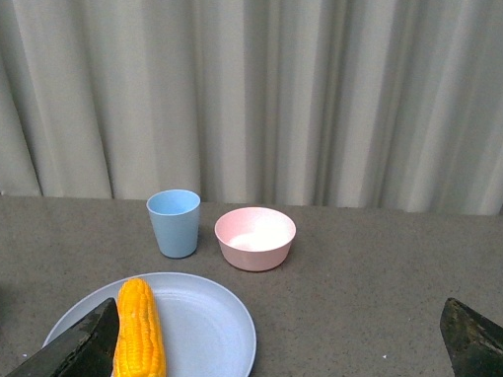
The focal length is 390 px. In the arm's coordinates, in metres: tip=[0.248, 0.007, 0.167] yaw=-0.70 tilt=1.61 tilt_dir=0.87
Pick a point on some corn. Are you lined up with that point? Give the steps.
Corn: at (139, 339)
Where the gripper would land if it went straight down: below the picture
Gap right in the picture ≈ -0.113 m
Gap up in the picture ≈ 0.213 m
Picture right, in the arm's axes = (cos(yaw), sin(yaw)) = (cos(-0.70), sin(-0.70)) = (0.765, -0.644)
Picture up, in the arm's axes = (-sin(yaw), cos(yaw)) = (0.644, 0.765)
Move = gap right × picture right + gap up × picture up = -0.113 × (0.765, -0.644) + 0.213 × (0.644, 0.765) = (0.051, 0.236) m
Goal = tip + move = (0.248, 0.007) + (0.051, 0.236) = (0.299, 0.243) m
Distance to move = √(0.051² + 0.236²) = 0.241 m
Lined up (within 0.02 m)? 0.241 ≥ 0.02, so no
